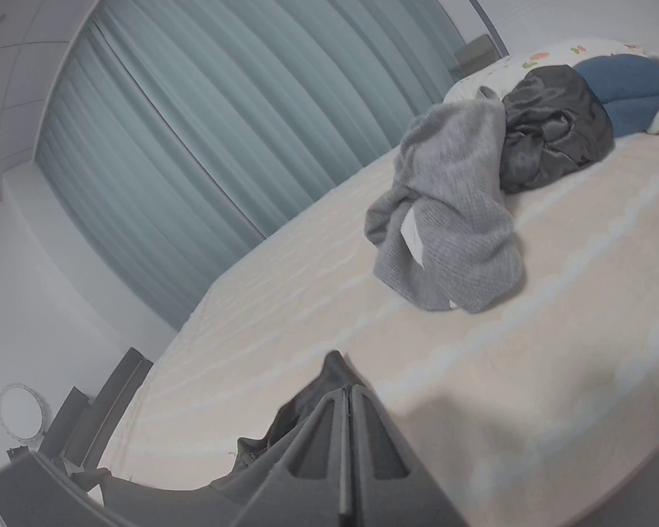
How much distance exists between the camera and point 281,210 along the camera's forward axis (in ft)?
4.67

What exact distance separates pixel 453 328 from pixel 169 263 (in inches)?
83.50

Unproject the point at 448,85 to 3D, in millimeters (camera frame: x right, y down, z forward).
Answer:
(647, -1004, 982)

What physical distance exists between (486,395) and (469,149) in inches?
6.88

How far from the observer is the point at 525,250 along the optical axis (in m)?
0.15

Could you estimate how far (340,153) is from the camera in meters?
1.22

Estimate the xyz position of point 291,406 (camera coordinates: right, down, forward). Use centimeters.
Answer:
(-3.3, 11.8, 16.8)

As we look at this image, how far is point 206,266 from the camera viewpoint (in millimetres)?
1687

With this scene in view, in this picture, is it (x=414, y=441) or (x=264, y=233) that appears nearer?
(x=414, y=441)

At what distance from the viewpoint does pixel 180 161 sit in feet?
4.24

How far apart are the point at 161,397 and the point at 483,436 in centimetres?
69.3

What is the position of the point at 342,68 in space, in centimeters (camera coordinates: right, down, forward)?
(5.3, -103.2, 98.8)

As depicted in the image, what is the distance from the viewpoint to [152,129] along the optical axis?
1.17 metres

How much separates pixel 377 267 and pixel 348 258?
13.0 cm

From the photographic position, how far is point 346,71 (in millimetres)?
995

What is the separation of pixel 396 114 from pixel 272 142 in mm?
711

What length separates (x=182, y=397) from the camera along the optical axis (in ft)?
1.21

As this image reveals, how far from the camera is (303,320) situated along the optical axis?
0.29 metres

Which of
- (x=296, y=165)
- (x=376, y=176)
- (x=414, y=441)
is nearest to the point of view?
(x=414, y=441)

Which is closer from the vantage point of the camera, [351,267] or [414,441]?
[414,441]

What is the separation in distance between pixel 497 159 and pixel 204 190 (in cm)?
162.0

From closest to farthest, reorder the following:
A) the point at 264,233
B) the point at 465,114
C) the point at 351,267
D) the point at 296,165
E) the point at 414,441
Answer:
the point at 414,441
the point at 465,114
the point at 351,267
the point at 296,165
the point at 264,233

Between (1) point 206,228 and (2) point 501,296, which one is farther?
(1) point 206,228
